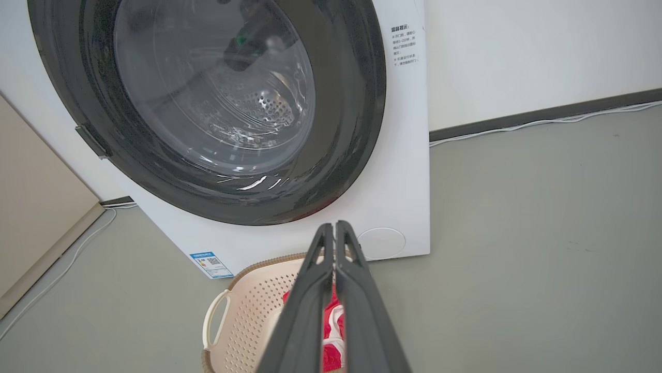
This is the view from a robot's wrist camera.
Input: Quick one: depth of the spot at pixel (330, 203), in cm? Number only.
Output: 47.5
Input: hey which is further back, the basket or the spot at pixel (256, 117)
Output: basket
